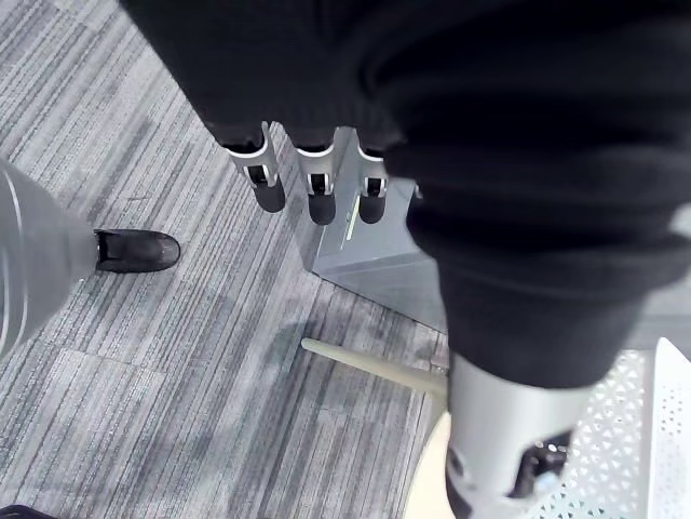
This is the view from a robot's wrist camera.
Q1. What is the direct line distance between pixel <380, 488> and the chair leg at pixel <367, 362>?
A1. I'd say 47.3 cm.

Q2. Let me know the depth of pixel <121, 446>.
A2. 51.0 cm.

Q3. Which would the camera see as farther away: the chair leg at pixel <367, 362> or pixel <664, 199>?
A3. the chair leg at pixel <367, 362>

